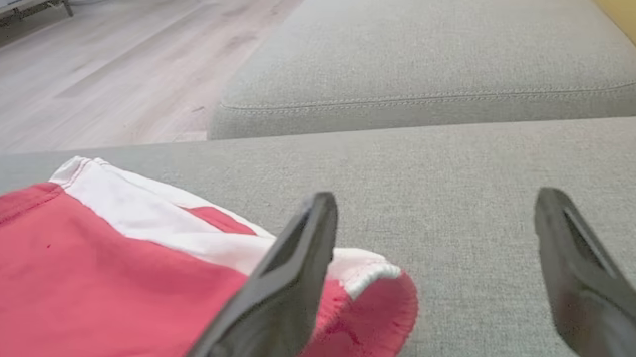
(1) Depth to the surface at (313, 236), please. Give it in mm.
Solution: around 97 mm
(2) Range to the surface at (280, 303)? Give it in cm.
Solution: around 8.4 cm
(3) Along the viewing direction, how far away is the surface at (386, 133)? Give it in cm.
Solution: around 40.3 cm
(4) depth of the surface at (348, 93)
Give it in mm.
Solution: around 571 mm
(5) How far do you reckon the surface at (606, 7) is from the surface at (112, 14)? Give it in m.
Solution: around 2.677 m
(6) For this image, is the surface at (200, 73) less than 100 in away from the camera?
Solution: yes
